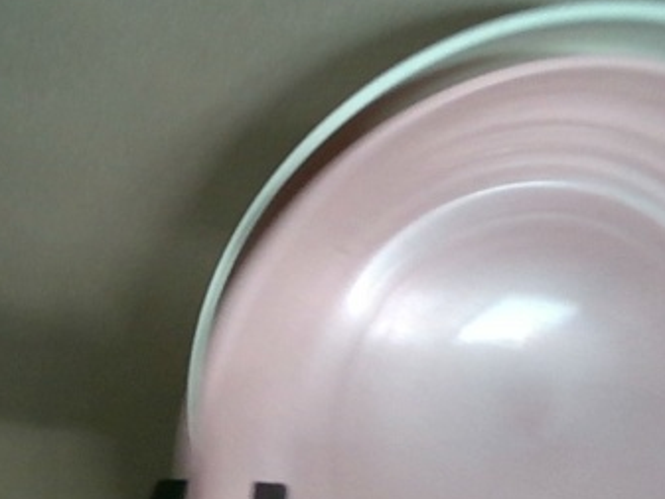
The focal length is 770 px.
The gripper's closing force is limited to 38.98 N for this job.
(1) How much distance separates the camera from the surface at <387, 8>?
Solution: Roughly 189mm.
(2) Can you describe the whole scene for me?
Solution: A shiny pink round dish, like a plate or shallow bowl, sits on top of another dish with a pale greenish-white rim. They rest on a plain grey-brown surface, and the picture is somewhat blurry. Two small dark tips show at the bottom edge, probably the gripper's fingers.
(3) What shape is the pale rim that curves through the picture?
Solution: It is round, curving like part of a circle.
(4) Is the pink plate at pixel <559, 397> less than 90mm out from the lens?
Solution: No.
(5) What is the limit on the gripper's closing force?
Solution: The closing force is limited to 38.98 N.
(6) Estimate the camera's range to the surface at <24, 405>.
Solution: Roughly 203mm.
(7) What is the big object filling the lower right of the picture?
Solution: It is a shiny pink dish that looks like a plate or shallow bowl.
